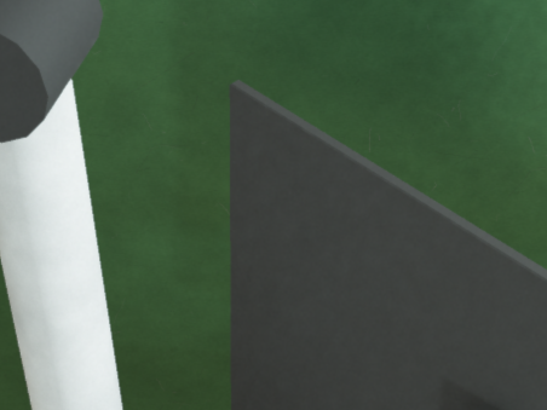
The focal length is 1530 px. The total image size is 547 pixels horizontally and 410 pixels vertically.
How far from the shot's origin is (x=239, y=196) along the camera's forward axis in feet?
3.351

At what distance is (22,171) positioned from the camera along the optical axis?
2.673ft

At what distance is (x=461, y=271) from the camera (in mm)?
883

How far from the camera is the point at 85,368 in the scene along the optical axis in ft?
3.000

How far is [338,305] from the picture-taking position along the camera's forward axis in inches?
39.07

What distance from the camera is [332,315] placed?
100.3 centimetres

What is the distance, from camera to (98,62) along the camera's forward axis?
1237 mm

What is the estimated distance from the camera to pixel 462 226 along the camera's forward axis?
2.840 ft

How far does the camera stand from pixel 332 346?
102.0cm
